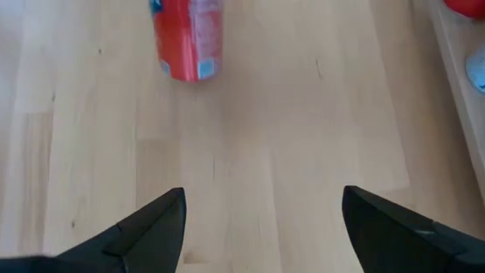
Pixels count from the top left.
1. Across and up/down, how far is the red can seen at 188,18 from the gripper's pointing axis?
5.1 centimetres to the left / 8.1 centimetres up.
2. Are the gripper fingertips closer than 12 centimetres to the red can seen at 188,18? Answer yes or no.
No.
